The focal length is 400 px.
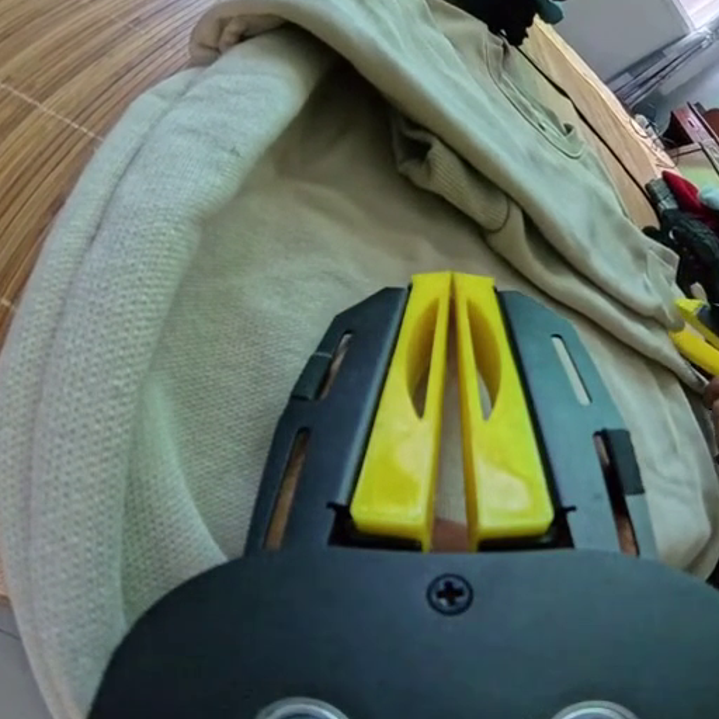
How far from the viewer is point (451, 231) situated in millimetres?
219

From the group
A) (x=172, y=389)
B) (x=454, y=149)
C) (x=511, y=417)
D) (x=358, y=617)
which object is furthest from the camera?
(x=454, y=149)

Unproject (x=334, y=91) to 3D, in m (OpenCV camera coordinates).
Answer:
(-0.021, -0.152, 0.196)

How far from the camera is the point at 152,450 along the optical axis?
4.10 inches

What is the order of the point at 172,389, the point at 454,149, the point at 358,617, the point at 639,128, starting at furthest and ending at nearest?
the point at 639,128
the point at 454,149
the point at 172,389
the point at 358,617

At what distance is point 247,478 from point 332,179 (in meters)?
0.137

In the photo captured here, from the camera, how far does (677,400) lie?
13.64 inches

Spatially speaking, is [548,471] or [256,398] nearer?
[548,471]

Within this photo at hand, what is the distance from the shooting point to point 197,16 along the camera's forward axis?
0.175 m

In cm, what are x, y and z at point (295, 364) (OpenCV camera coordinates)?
(-2.2, 0.2, 13.8)

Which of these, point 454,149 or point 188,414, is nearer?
point 188,414

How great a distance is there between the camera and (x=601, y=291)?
28.8 centimetres

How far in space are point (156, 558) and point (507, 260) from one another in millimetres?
238

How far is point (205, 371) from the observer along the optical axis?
0.408ft

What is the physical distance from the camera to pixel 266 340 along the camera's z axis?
0.136m

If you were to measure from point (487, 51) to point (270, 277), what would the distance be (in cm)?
45.8

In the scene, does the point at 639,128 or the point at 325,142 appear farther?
the point at 639,128

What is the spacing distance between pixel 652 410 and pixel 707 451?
0.142 m

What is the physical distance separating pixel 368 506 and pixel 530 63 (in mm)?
840

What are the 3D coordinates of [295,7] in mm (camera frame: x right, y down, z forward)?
(-37, -147, 128)

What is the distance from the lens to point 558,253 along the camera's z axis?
0.843ft

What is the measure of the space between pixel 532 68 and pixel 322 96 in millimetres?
666

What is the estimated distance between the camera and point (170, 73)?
0.157 meters
